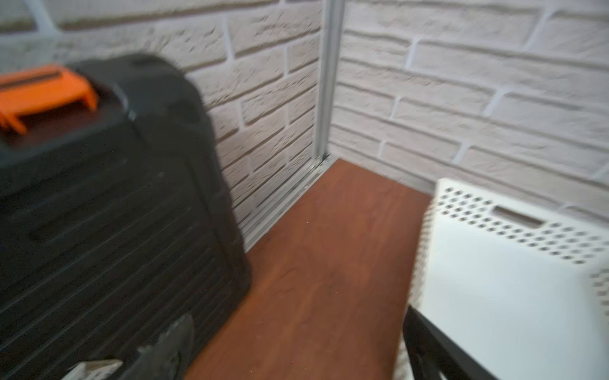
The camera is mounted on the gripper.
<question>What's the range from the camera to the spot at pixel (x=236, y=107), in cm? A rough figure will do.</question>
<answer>31 cm</answer>
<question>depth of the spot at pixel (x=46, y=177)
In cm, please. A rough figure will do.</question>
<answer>10 cm</answer>
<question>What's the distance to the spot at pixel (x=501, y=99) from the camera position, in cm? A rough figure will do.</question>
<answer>36 cm</answer>
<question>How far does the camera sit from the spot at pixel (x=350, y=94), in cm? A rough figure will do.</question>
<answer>49 cm</answer>
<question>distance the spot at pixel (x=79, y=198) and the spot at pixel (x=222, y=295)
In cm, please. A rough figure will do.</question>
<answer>17 cm</answer>
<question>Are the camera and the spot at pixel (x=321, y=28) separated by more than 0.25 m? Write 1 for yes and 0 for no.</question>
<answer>1</answer>
